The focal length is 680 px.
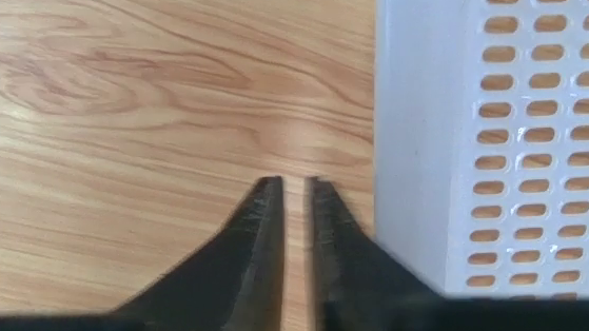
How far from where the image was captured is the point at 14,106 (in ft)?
0.730

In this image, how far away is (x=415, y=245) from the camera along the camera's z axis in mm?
234

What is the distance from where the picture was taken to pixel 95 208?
24.0cm

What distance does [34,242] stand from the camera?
0.802 ft

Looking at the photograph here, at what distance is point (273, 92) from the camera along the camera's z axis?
0.737 feet

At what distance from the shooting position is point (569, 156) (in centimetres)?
21.4

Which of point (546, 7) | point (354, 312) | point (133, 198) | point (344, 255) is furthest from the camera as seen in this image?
point (133, 198)

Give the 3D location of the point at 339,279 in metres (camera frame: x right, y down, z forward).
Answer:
(0.006, 0.015, 0.091)

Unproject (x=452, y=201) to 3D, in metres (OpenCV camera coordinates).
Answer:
(0.051, 0.011, 0.222)

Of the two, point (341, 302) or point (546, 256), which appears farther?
point (546, 256)

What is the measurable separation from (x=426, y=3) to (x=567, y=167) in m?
0.069

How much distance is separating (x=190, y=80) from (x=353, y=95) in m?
0.054

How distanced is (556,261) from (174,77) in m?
0.141

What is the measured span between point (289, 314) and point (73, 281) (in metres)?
0.081

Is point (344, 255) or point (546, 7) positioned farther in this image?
point (546, 7)

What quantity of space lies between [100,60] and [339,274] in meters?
0.150

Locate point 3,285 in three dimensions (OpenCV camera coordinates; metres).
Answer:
(-0.106, 0.043, 0.251)

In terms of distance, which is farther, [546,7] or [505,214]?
[505,214]

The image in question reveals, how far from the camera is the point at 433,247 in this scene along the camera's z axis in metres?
0.230

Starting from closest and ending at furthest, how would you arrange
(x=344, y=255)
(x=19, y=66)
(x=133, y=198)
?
(x=344, y=255), (x=19, y=66), (x=133, y=198)

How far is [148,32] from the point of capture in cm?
21.4

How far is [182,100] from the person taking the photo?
225 millimetres

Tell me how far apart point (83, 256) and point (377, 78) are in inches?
4.83
